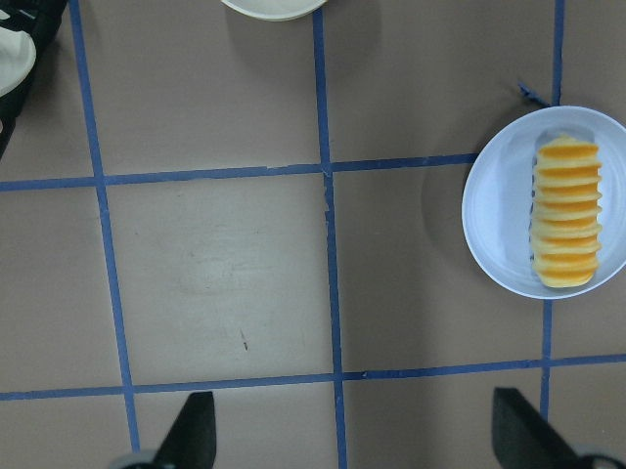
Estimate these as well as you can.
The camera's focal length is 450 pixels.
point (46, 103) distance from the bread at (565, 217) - 53.5 cm
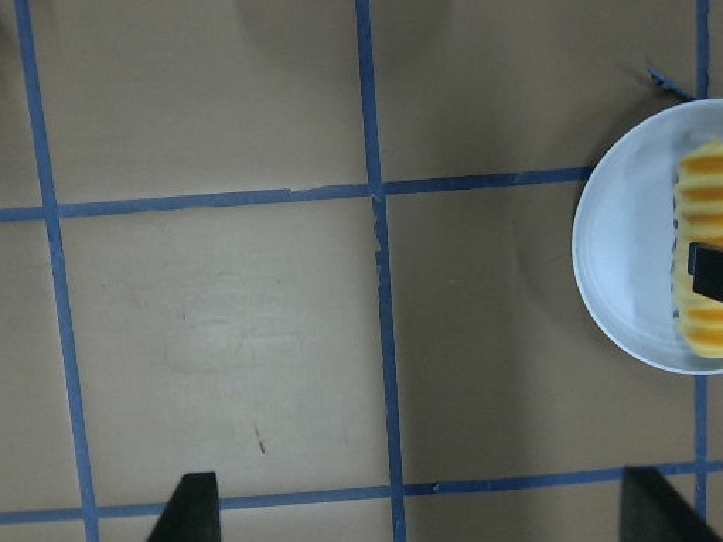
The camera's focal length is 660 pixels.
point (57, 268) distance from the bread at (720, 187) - 47.5 cm
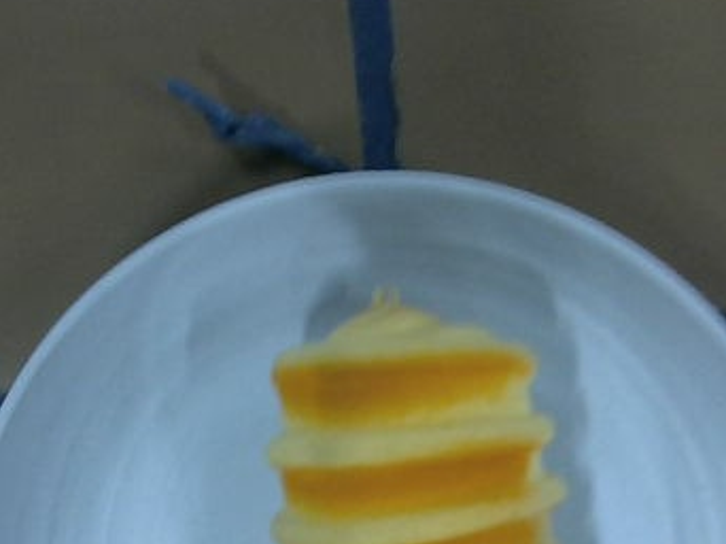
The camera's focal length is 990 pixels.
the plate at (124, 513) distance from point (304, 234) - 8.6 cm
